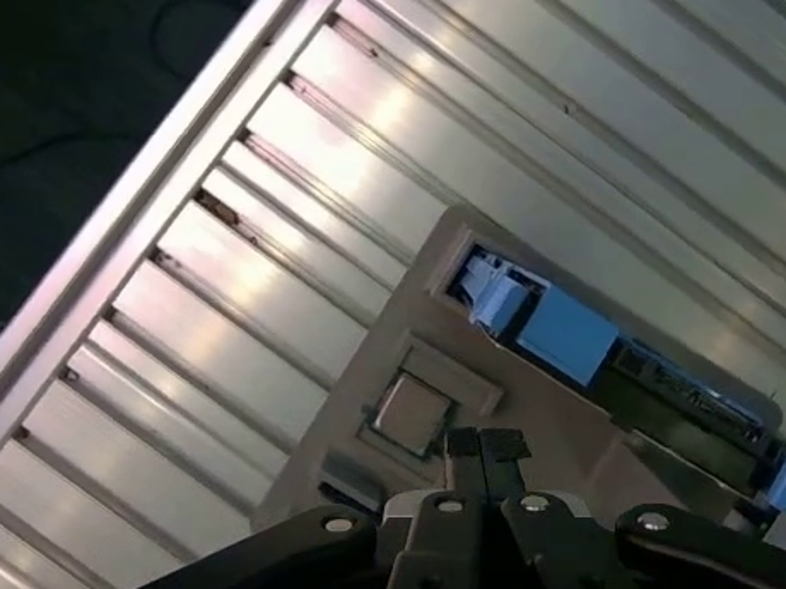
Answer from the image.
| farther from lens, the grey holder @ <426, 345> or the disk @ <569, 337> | grey holder |
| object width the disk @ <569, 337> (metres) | 0.026 |
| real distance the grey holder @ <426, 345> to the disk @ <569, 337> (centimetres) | 14.9 |
